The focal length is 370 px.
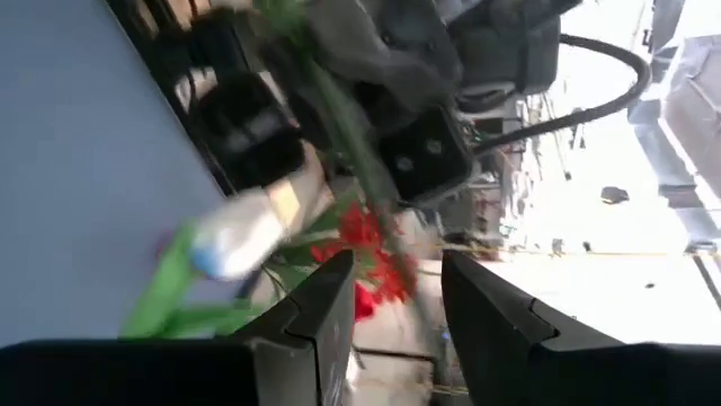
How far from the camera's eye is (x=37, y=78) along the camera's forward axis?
350 millimetres

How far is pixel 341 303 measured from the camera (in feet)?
0.257

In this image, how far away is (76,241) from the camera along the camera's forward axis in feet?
1.246

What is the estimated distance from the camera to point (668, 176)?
11.404 ft

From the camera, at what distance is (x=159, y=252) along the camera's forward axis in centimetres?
48.0

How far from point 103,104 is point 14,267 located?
192 mm

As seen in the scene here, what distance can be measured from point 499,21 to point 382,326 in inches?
178.44

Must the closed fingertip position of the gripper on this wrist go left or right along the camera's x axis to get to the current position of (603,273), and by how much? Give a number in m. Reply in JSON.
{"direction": "right", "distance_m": 2.424}

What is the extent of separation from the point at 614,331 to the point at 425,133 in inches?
169.50

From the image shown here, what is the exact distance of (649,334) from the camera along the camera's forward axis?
337.3 cm

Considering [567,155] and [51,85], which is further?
[567,155]

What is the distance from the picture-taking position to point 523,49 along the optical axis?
18.3 centimetres

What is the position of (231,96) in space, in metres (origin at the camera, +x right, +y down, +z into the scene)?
(-0.073, -0.059, 0.196)

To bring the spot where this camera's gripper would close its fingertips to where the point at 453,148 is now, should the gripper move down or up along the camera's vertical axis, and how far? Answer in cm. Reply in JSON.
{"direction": "up", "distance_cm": 4.7}

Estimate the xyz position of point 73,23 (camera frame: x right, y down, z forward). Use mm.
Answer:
(-311, -193, 381)

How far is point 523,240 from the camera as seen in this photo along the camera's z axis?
4.096 m

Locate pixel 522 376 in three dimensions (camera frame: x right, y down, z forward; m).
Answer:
(0.026, 0.029, 0.061)

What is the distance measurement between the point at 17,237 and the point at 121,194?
111 millimetres

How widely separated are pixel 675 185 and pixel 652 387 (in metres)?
4.509

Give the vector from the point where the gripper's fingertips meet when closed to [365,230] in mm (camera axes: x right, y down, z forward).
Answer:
(-11, 9, 274)

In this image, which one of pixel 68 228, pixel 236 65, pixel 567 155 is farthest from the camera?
pixel 567 155

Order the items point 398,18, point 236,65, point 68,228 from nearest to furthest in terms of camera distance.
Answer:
point 398,18 → point 68,228 → point 236,65

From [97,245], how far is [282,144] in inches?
12.93

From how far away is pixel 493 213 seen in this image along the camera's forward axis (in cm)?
421.7

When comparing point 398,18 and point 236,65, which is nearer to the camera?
point 398,18

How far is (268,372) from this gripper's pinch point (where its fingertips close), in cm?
7.4
